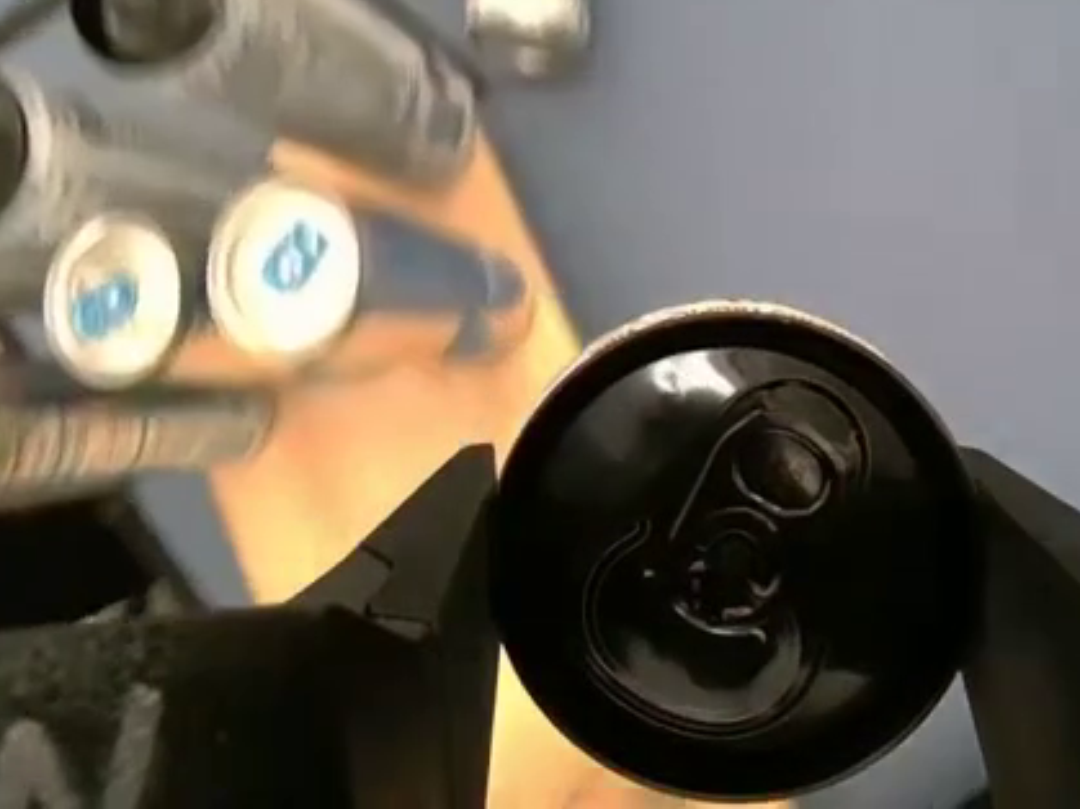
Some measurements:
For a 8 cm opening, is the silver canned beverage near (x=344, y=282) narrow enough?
yep
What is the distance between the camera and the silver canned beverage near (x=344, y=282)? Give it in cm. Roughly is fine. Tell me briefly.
Roughly 23 cm.
